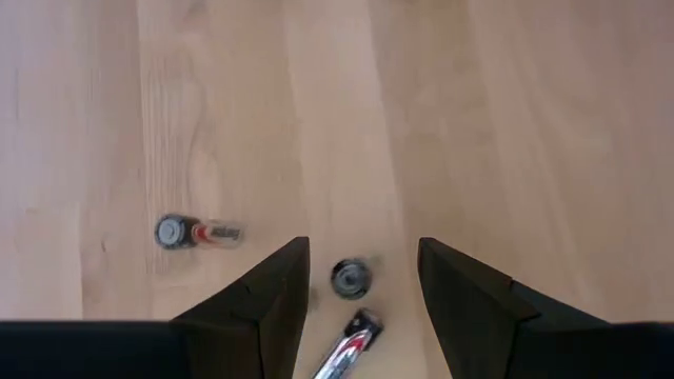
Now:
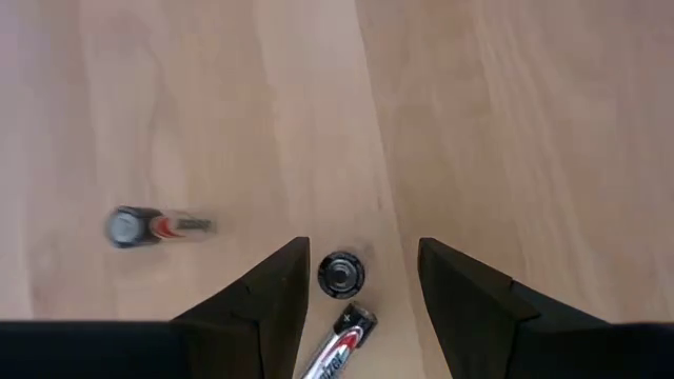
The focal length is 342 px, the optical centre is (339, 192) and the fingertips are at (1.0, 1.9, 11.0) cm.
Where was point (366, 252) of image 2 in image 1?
[374, 260]
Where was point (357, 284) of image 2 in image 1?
[364, 287]
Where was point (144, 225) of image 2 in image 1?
[185, 231]
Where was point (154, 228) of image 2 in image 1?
[193, 234]
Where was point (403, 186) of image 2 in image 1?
[411, 202]
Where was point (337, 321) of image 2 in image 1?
[347, 325]
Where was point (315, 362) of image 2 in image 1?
[326, 363]
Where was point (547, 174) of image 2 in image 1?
[544, 195]
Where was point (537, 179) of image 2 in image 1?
[535, 199]
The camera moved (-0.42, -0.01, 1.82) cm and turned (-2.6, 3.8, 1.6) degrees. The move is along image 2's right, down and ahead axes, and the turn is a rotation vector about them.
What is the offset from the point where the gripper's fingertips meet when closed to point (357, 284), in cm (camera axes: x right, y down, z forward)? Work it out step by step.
Match in image 1: (364, 287)
Lens distortion: small, but there's too little parallax to triangulate reliably
Depth by eye ≈ 9.9 cm
Right of the camera = (x - centre x) * depth / focal length = (357 - 339) * 9.9 / 342 = 0.5 cm
Down from the camera = (y - centre y) * depth / focal length = (284 - 192) * 9.9 / 342 = 2.7 cm
Offset = (right, down, depth) - fingertips = (0.5, 2.7, 9.9) - (1.0, 1.9, 11.0) = (-0.5, 0.8, -1.1) cm
Between the fingers? yes
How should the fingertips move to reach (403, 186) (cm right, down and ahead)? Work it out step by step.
Match in image 1: (411, 202)
Lens distortion: small
Without the rotation = (411, 202) rotated by (2.6, -3.8, -1.6) degrees = (388, 185)
Parallax in x = 388 - 403 = -15 px
Pixels from centre = 388 - 339 = 49 px
Depth = (focal length * move right - pixels from centre * move ahead) / parallax = (342 * (-0.42) - 49 * 1.82) / (-15) = (-143.64 - 89.18) / (-15) = -232.82 / (-15) = 15.5 cm
Right of the camera = (x - centre x) * depth / focal length = (403 - 339) * 15.5 / 342 = 2.9 cm
Down from the camera = (y - centre y) * depth / focal length = (186 - 192) * 15.5 / 342 = -0.3 cm
Offset = (right, down, depth) - fingertips = (2.9, -0.3, 15.5) - (1.0, 1.9, 11.0) = (1.9, -2.2, 4.5) cm
Between the fingers? no
